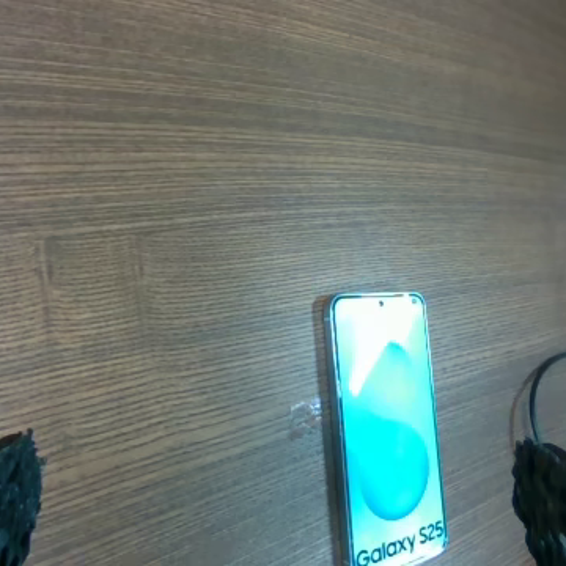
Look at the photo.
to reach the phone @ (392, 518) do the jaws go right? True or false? true
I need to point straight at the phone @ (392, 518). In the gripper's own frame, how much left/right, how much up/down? right 0.055 metres, down 0.153 metres
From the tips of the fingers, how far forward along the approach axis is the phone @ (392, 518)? 0.113 metres
